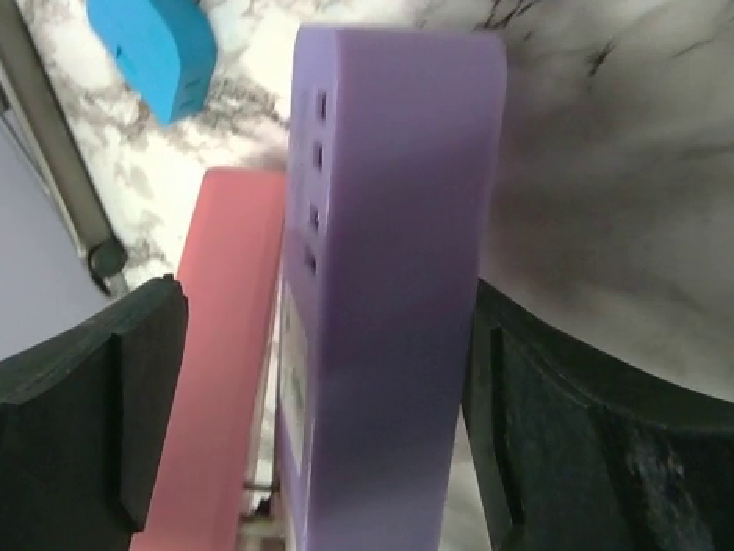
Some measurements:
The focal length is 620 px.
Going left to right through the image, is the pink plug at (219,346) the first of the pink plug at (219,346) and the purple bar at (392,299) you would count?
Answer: yes
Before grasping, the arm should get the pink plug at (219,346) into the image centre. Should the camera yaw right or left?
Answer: left
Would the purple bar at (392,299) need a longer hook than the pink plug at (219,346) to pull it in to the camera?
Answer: no
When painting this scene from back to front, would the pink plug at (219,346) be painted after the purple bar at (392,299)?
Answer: no
